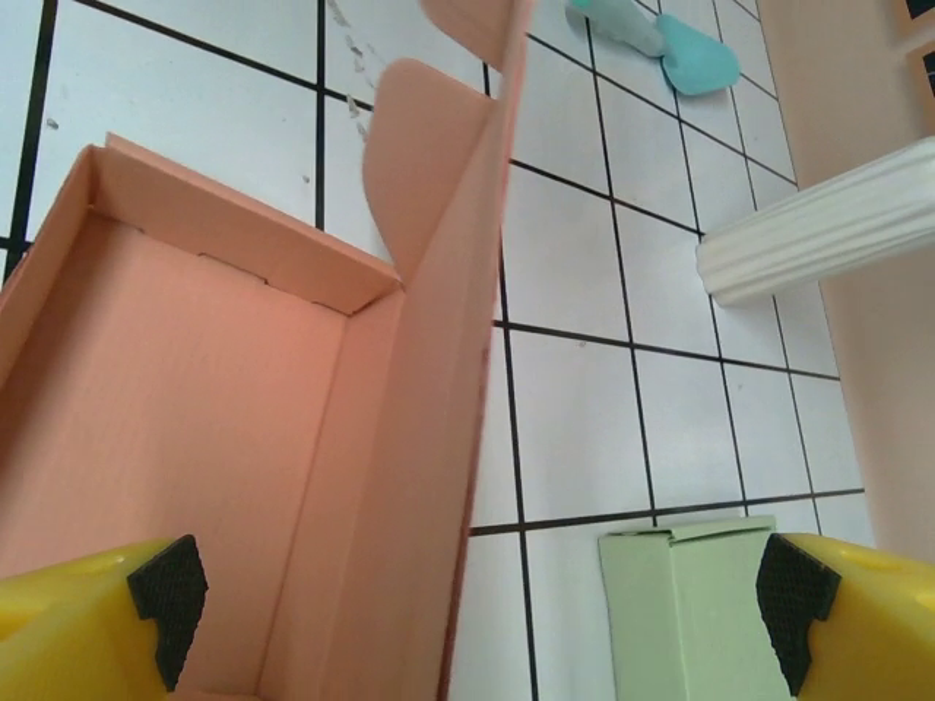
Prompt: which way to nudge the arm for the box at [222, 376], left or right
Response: left

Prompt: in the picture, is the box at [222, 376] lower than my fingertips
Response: no

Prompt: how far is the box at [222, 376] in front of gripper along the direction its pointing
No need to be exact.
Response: 11 cm

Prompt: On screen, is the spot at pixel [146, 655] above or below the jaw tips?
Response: below

